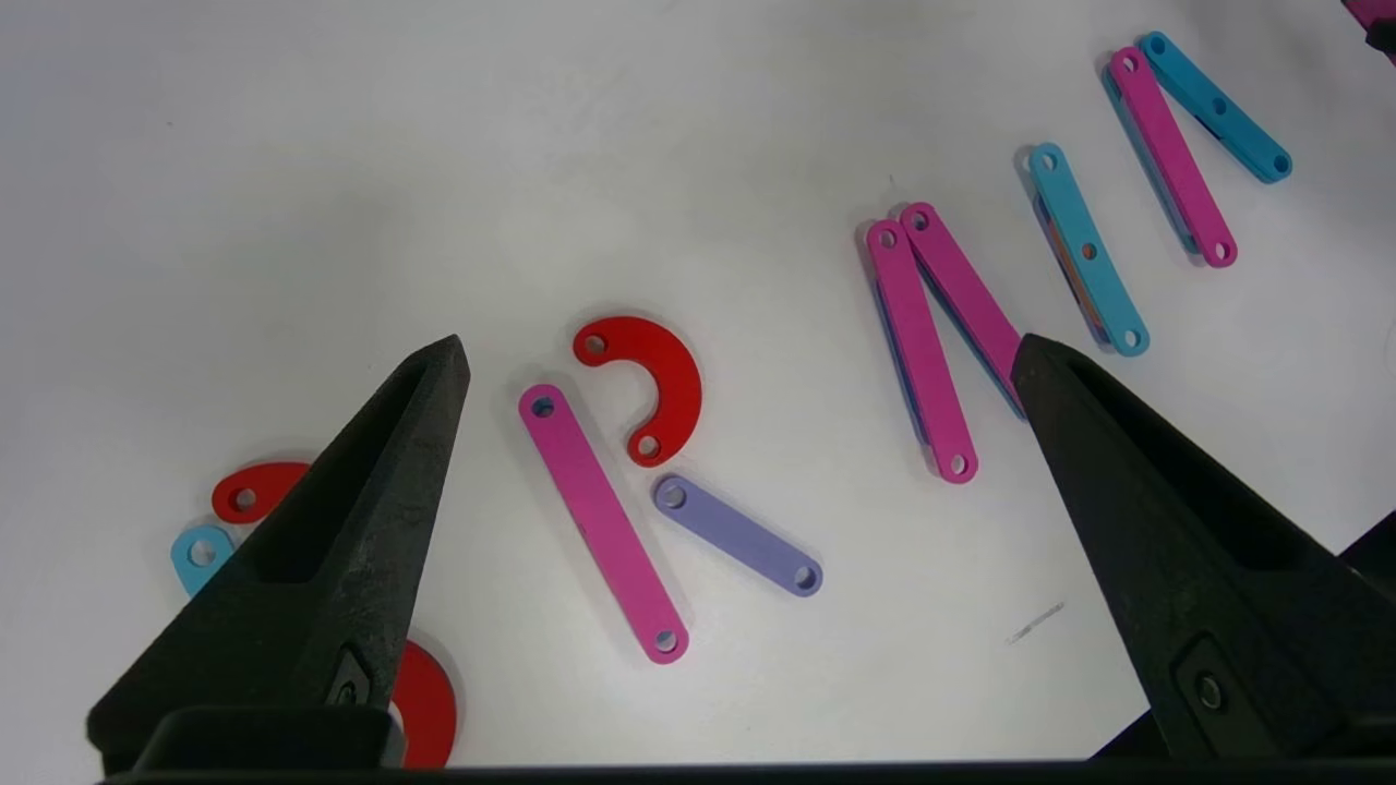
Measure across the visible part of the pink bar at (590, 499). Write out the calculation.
True size ≈ 13.2 cm
Edge pixels: (531, 387), (674, 659)
Apparent size = sqrt((674 - 531)^2 + (659 - 387)^2) = 307 px
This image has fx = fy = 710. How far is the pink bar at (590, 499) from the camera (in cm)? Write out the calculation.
Distance = focal length * true size / apparent size = 710 * 13.2 / 307 = 30.5 cm
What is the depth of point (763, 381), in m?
0.327
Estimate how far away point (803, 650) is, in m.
0.322
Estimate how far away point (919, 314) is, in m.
0.334
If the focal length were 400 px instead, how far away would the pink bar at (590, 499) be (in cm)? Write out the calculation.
Distance = focal length * true size / apparent size = 400 * 13.2 / 307 = 17.2 cm
